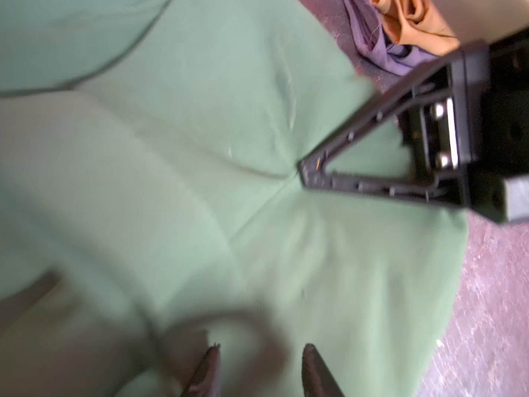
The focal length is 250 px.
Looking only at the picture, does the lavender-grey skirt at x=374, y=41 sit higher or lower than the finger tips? higher
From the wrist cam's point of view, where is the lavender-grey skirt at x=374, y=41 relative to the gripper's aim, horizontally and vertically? right 10.6 centimeters, up 11.9 centimeters
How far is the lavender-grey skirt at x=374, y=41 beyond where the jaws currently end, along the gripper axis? 21.8 centimeters
